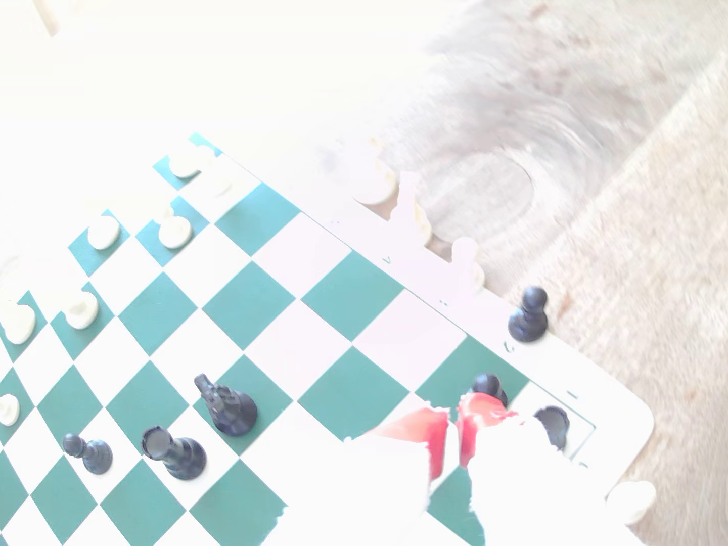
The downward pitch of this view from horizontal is 62 deg.
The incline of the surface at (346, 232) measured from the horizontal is 1 deg.
